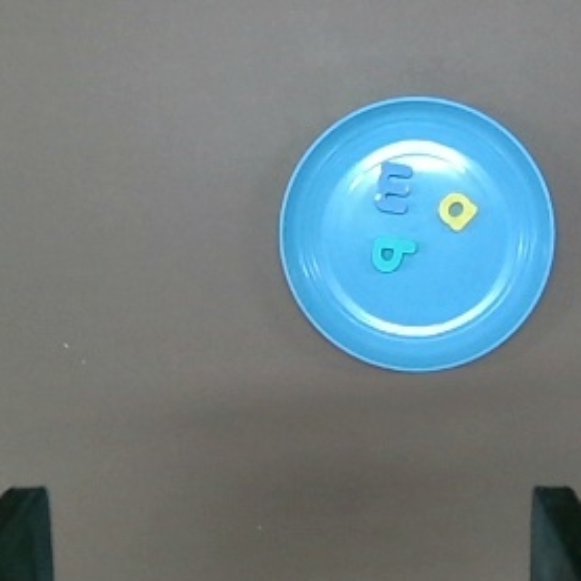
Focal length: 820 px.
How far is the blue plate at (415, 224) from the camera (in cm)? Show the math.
Physical size: about 19.9 cm
Opposite edges: (417, 97), (417, 371)
Apparent size = 371 - 97 = 274 px
Distance = focal length * physical size / apparent size = 820 * 19.9 / 274 = 59.6 cm
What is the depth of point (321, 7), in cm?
61.6
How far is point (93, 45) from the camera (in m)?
0.624
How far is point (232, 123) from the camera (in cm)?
61.9
